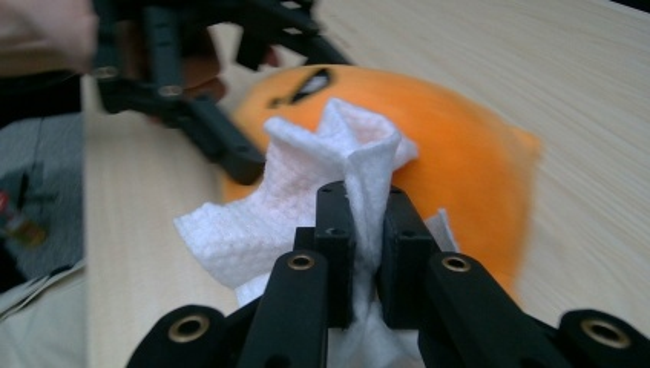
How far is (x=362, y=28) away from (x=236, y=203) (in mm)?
338

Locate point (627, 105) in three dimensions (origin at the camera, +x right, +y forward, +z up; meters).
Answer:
(0.250, 0.273, 0.065)

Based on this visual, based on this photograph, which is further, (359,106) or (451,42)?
(451,42)

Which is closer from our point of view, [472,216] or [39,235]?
[472,216]

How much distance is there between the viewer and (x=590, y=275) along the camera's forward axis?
177mm

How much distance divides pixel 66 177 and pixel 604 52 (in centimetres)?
151.7

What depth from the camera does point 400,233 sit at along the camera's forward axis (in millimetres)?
75

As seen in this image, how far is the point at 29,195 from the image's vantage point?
1157 mm

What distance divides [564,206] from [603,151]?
70mm

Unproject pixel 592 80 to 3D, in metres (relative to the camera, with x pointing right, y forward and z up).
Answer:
(0.242, 0.299, 0.093)

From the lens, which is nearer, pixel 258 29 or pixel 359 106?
pixel 359 106

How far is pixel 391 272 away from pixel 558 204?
0.188 meters

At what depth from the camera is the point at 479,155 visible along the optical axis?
0.103 m

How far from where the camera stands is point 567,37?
0.355 metres

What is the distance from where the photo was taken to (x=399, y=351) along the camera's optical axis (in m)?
0.078

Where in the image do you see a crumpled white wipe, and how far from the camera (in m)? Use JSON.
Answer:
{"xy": [287, 206], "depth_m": 0.109}

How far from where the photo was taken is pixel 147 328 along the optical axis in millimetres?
168

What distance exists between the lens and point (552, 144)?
245mm
